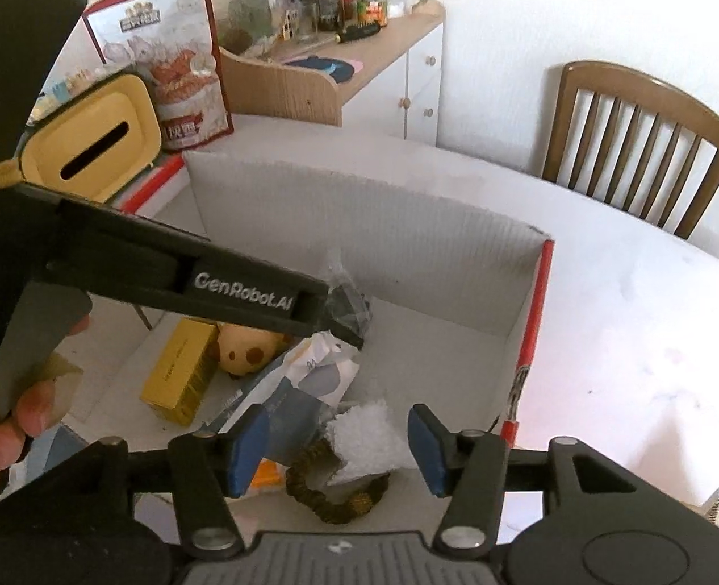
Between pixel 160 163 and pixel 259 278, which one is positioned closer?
pixel 259 278

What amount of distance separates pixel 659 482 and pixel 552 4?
965 millimetres

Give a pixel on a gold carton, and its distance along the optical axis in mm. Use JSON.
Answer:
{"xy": [181, 370], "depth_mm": 264}

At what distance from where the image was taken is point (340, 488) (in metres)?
0.228

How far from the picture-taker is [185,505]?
6.1 centimetres

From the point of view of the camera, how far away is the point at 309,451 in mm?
235

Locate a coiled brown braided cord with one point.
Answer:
(325, 505)

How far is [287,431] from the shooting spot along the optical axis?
22.6 cm

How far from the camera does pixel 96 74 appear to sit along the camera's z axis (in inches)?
13.67

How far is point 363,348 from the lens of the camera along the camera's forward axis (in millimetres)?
311

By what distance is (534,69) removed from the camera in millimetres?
877

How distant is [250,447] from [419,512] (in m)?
0.176

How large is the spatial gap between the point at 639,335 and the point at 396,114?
601 mm

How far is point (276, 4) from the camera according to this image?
642 mm

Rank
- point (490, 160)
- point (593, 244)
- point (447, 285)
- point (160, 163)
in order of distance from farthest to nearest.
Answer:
1. point (490, 160)
2. point (160, 163)
3. point (593, 244)
4. point (447, 285)

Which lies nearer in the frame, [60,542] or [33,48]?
[60,542]

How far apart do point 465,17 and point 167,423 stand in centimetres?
103.6

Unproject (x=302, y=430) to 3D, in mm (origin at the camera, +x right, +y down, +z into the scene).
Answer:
(-32, 79, 234)

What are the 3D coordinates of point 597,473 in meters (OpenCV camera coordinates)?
(0.049, 0.036, 0.071)
